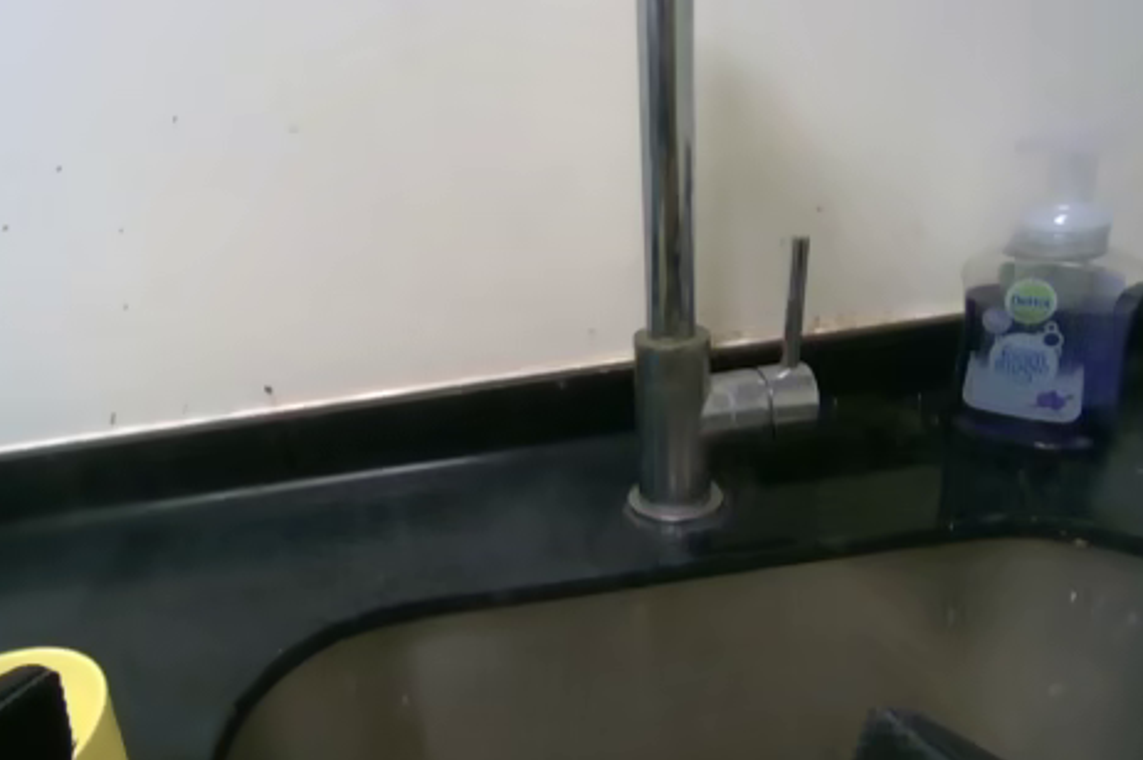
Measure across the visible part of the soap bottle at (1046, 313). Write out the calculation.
Actual span ≈ 15.8 cm
Edges: (1015, 442), (1088, 147)
Apparent span = √((1088 - 1015)² + (442 - 147)²) = 304 px
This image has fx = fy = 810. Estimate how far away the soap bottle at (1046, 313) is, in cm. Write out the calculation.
Depth = focal length × actual span / apparent span = 810 × 15.8 / 304 = 42.1 cm
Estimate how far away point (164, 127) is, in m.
0.435
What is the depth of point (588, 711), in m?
0.414
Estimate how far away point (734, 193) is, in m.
0.464
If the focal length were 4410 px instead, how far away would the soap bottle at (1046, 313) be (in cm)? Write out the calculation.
Depth = focal length × actual span / apparent span = 4410 × 15.8 / 304 = 229.2 cm
